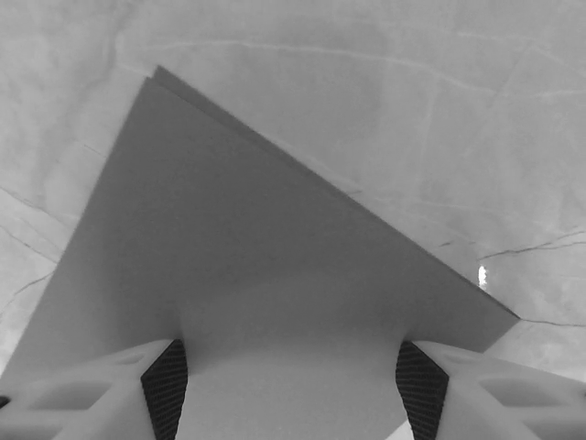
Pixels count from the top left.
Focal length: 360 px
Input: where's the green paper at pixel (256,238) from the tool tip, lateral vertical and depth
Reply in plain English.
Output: To touch the green paper at pixel (256,238), the robot must shift its gripper 0.009 m left, 0.033 m up and 0.004 m forward.
